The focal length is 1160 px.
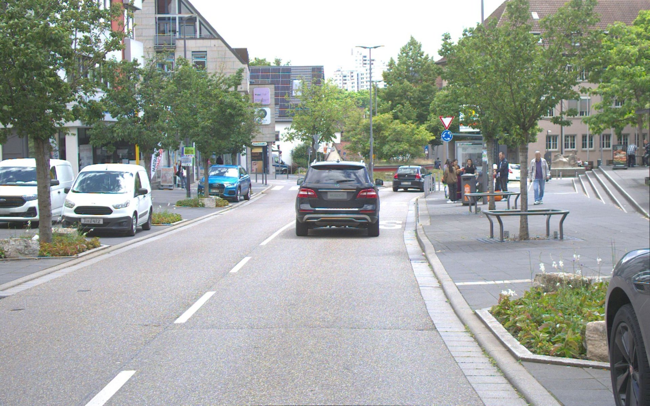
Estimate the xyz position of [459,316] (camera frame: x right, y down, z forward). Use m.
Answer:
(1.50, 1.28, 12.68)

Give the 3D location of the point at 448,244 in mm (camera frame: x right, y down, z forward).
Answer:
(2392, 850, 22033)

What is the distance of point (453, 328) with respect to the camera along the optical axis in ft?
38.5

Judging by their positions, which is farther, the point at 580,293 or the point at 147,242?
the point at 147,242

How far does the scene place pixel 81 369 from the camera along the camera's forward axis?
30.4 ft

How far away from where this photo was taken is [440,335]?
1114 cm

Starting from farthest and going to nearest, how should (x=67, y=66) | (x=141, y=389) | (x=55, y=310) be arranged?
1. (x=67, y=66)
2. (x=55, y=310)
3. (x=141, y=389)

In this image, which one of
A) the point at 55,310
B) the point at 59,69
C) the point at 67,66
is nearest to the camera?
the point at 55,310

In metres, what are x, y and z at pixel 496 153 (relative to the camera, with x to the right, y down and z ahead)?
(5.86, -1.52, 39.04)

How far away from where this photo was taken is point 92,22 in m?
22.5

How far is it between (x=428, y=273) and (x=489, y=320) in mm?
5710

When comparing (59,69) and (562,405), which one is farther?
(59,69)

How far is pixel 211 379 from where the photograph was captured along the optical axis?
8694 millimetres

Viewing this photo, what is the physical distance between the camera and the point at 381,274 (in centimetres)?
1749

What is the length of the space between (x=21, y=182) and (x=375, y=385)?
23620 millimetres

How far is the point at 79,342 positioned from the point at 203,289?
4586 mm

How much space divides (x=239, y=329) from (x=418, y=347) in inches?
82.3

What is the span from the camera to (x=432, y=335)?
11.1 metres

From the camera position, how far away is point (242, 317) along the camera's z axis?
1261cm

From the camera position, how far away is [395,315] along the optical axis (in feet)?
41.4

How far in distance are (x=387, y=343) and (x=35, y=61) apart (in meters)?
11.7

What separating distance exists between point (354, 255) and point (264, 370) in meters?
11.8

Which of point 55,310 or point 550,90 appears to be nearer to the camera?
point 55,310
